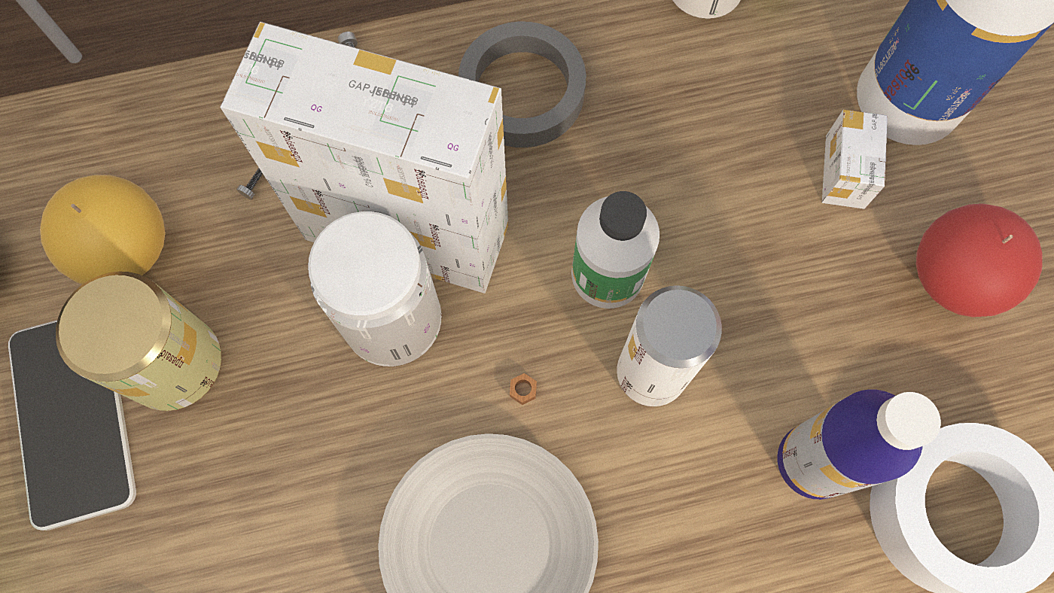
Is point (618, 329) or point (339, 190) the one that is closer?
point (339, 190)

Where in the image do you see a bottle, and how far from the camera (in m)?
[613, 250], 0.608 m

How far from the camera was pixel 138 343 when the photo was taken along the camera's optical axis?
57.9 cm

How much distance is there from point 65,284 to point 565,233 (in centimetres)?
39.1

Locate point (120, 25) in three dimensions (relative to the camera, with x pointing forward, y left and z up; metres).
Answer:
(1.853, 0.829, 0.552)

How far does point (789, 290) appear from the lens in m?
0.706

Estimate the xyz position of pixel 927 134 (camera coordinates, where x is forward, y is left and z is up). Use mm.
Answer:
(726, -320, 130)

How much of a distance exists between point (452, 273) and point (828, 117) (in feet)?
1.113

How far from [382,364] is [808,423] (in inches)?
12.07

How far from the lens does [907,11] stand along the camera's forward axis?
658 millimetres

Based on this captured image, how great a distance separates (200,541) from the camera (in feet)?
2.128

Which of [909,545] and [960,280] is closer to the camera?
[909,545]

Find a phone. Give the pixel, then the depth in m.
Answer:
(67,435), 0.663 m

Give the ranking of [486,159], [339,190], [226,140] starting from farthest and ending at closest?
[226,140] > [339,190] > [486,159]

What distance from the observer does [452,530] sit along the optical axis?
0.647 meters

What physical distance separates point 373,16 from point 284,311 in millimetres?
1306

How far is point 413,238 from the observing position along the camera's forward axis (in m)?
0.597

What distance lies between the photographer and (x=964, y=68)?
636 millimetres

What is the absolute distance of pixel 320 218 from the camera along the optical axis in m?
0.654
